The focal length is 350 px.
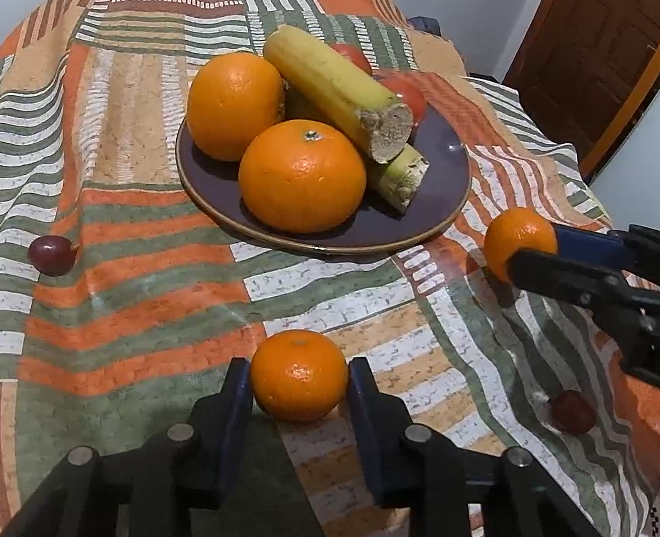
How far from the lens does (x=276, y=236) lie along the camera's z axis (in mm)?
165

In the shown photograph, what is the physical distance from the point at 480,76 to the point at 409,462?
93.66 inches

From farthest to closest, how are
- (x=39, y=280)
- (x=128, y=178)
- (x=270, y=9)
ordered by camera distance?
(x=270, y=9) > (x=128, y=178) > (x=39, y=280)

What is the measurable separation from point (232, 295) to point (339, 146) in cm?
8.5

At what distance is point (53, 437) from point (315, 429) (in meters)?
0.101

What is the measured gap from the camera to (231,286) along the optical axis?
14.9 cm

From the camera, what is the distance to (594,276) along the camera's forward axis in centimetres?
10.5

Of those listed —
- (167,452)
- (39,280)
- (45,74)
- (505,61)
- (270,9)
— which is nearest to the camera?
(167,452)

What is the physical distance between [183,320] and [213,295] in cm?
1.7

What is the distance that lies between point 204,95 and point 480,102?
0.286 m

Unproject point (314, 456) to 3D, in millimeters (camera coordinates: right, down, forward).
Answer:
(-5, 66, 109)

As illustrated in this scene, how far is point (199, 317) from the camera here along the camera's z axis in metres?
0.137

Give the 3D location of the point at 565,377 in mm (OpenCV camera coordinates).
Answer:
(129, 57, 148)

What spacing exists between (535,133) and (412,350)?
365 millimetres

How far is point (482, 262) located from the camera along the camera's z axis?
0.577ft

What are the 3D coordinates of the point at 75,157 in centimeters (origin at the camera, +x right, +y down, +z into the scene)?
(-15.6, -7.2, 16.3)

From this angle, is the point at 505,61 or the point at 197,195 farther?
the point at 505,61

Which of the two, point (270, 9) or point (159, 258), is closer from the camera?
point (159, 258)

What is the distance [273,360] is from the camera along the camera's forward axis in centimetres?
10.7

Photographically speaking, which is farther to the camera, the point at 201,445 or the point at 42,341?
the point at 42,341

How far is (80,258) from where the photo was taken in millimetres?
138

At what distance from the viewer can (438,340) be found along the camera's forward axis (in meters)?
0.156

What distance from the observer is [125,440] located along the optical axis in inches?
4.06
